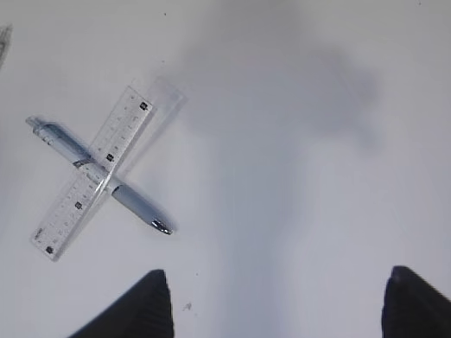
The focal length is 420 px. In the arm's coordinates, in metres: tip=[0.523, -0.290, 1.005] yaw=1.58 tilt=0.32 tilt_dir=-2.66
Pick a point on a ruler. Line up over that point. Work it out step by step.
Ruler: pixel (125, 123)
Where the gripper would land: (308, 184)
Gap right in the image ≈ -0.139 m
Gap up in the image ≈ 0.047 m
Image right, in the arm's axes = (cos(yaw), sin(yaw)) = (cos(1.58), sin(1.58)) = (-0.009, 1.000)
Image up, in the arm's axes = (-sin(yaw), cos(yaw)) = (-1.000, -0.009)
Move = gap right × image right + gap up × image up = -0.139 × (-0.009, 1.000) + 0.047 × (-1.000, -0.009) = (-0.046, -0.139) m
New position = tip + move = (0.523, -0.290) + (-0.046, -0.139) = (0.477, -0.429) m
Length of the move = √((-0.046)² + (-0.139)²) = 0.146 m
Lined up before moving (within 0.02 m)? 0.146 ≥ 0.02, so no
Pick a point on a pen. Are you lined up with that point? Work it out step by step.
Pen: pixel (53, 134)
Where the gripper would land: (308, 184)
Gap right in the image ≈ -0.206 m
Gap up in the image ≈ 0.038 m
Image right, in the arm's axes = (cos(yaw), sin(yaw)) = (cos(1.58), sin(1.58)) = (-0.009, 1.000)
Image up, in the arm's axes = (-sin(yaw), cos(yaw)) = (-1.000, -0.009)
Move = gap right × image right + gap up × image up = -0.206 × (-0.009, 1.000) + 0.038 × (-1.000, -0.009) = (-0.036, -0.206) m
New position = tip + move = (0.523, -0.290) + (-0.036, -0.206) = (0.487, -0.496) m
Length of the move = √((-0.036)² + (-0.206)²) = 0.209 m
Lined up (within 0.02 m)? 0.209 ≥ 0.02, so no
